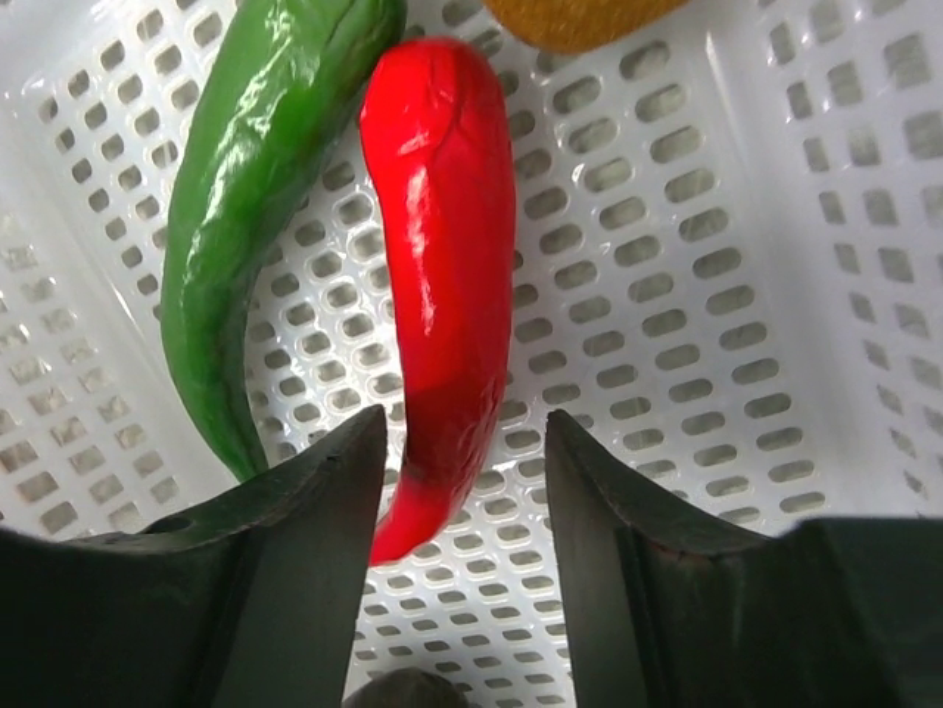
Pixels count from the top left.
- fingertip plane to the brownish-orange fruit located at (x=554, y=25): 1.2 cm.
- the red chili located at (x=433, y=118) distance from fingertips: 7.4 cm.
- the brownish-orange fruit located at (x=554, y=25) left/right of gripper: Right.
